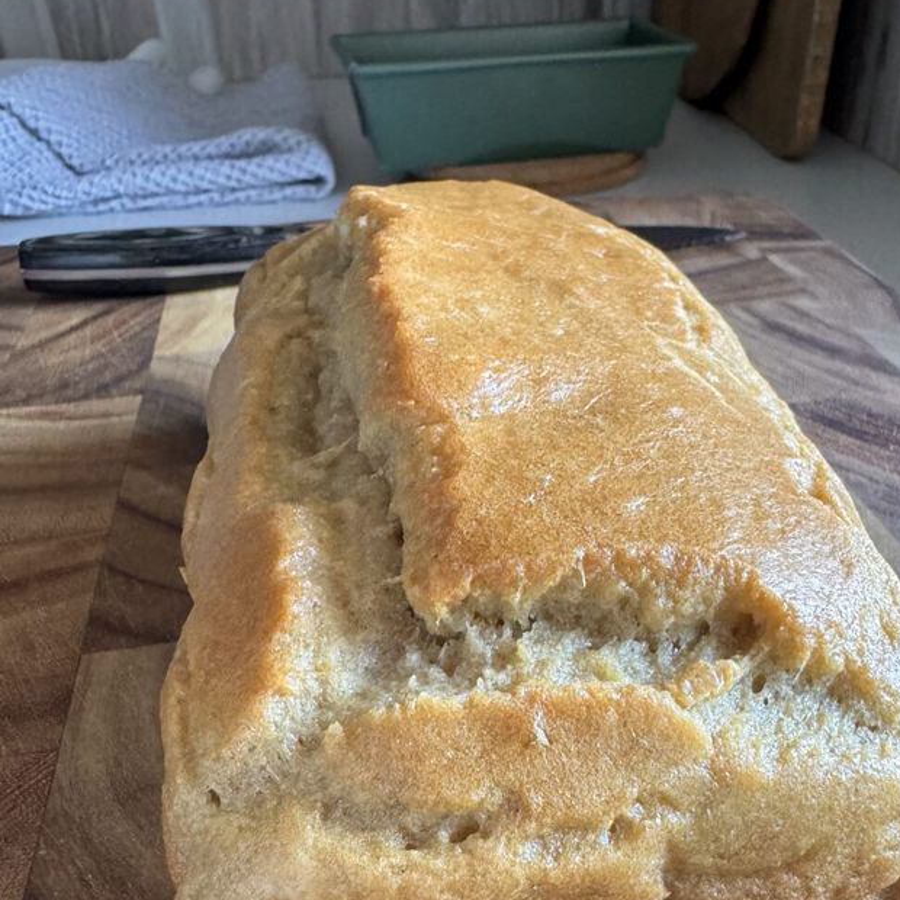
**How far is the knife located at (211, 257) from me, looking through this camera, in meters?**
0.462 meters

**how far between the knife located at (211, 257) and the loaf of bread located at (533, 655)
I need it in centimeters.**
22.3 centimeters

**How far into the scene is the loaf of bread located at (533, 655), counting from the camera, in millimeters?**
291 millimeters

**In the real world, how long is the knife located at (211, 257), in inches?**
8.0 inches

